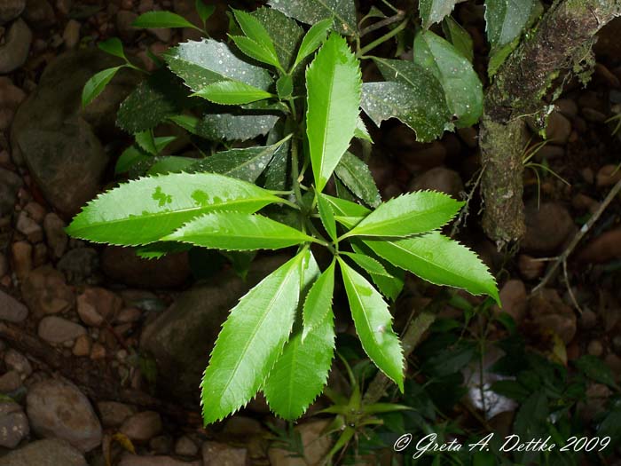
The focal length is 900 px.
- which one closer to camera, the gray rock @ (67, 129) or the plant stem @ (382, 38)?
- The plant stem.
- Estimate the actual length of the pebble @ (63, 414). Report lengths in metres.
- 0.09 metres.
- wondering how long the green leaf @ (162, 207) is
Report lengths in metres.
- 0.11 metres.
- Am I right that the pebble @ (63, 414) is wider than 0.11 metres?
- No.
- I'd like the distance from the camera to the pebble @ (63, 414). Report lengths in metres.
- 0.89 metres.
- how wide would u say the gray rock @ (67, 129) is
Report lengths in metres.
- 0.10 metres.
